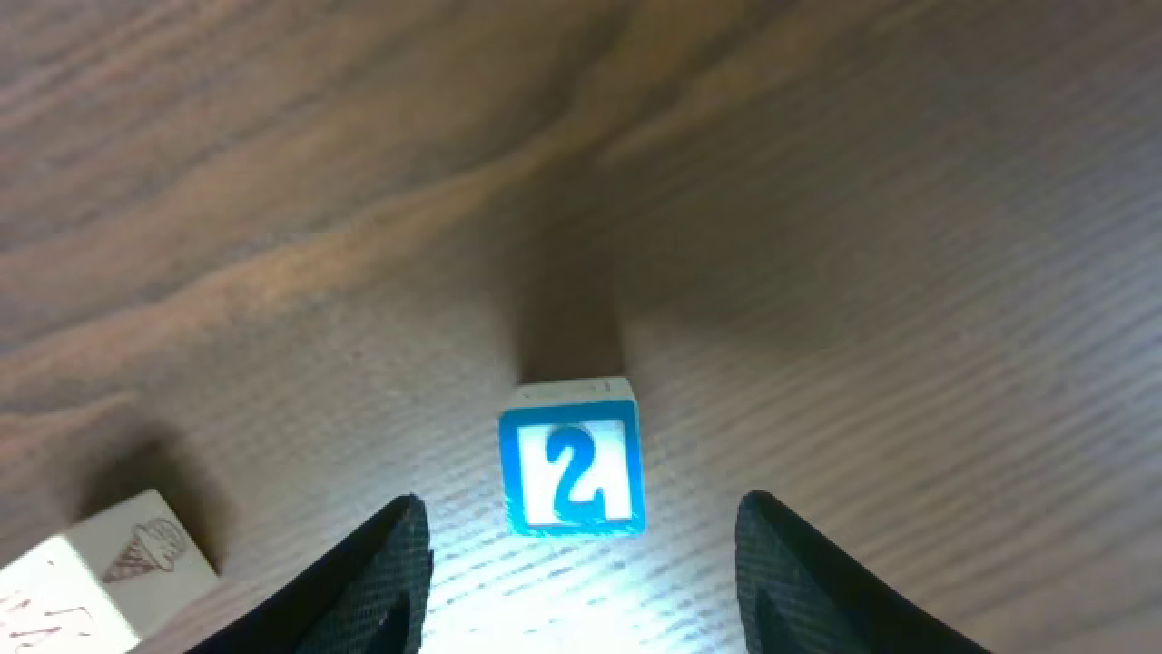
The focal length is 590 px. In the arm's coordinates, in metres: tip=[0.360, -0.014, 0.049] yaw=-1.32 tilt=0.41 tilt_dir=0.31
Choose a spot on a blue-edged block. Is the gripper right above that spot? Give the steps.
Blue-edged block: at (571, 442)
Spot straight below the gripper: (578, 488)
Offset right in the image ≈ -0.002 m
Offset up in the image ≈ 0.010 m
Image right, in the arm's axes = (cos(yaw), sin(yaw)) = (cos(-1.32), sin(-1.32)) = (0.248, -0.969)
Image up, in the arm's axes = (-sin(yaw), cos(yaw)) = (0.969, 0.248)
Move = offset right * image right + offset up * image up = -0.002 * (0.248, -0.969) + 0.010 * (0.969, 0.248) = (0.009, 0.004) m
Goal = tip + move = (0.360, -0.014) + (0.009, 0.004) = (0.369, -0.010) m
Length of the move = sqrt(0.009^2 + 0.004^2) = 0.010 m
Lined up (within 0.02 m)? 0.010 < 0.02, so yes
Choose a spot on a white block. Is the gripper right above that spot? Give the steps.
White block: at (106, 580)
Spot straight below the gripper: (578, 488)
Offset right in the image ≈ -0.106 m
Offset up in the image ≈ -0.023 m
Image right, in the arm's axes = (cos(yaw), sin(yaw)) = (cos(-1.32), sin(-1.32)) = (0.248, -0.969)
Image up, in the arm's axes = (-sin(yaw), cos(yaw)) = (0.969, 0.248)
Move = offset right * image right + offset up * image up = -0.106 * (0.248, -0.969) + (-0.023) * (0.969, 0.248) = (-0.049, 0.097) m
Goal = tip + move = (0.360, -0.014) + (-0.049, 0.097) = (0.311, 0.083) m
Length of the move = sqrt((-0.049)^2 + 0.097^2) = 0.109 m
Lined up (within 0.02 m)? 0.109 >= 0.02, so no
